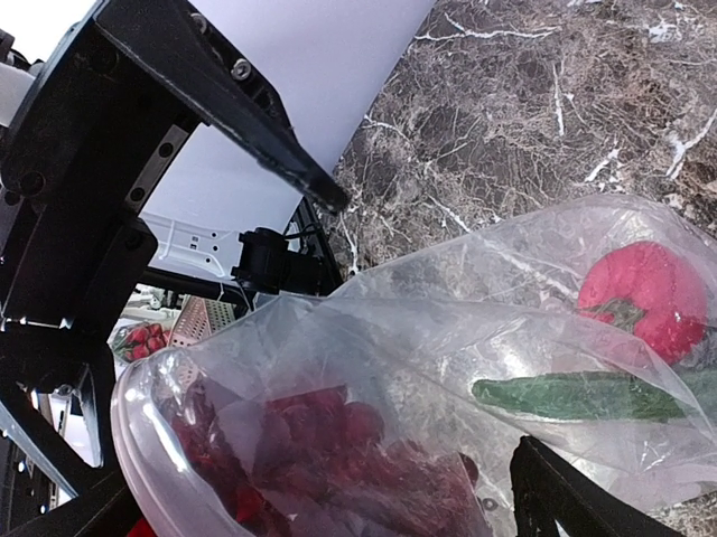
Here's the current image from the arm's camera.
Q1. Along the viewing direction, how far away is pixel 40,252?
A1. 103 millimetres.

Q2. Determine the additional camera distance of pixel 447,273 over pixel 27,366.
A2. 278 millimetres.

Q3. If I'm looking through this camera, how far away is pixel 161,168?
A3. 125 millimetres.

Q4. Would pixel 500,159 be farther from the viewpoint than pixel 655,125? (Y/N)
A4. Y.

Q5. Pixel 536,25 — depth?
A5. 330 millimetres.

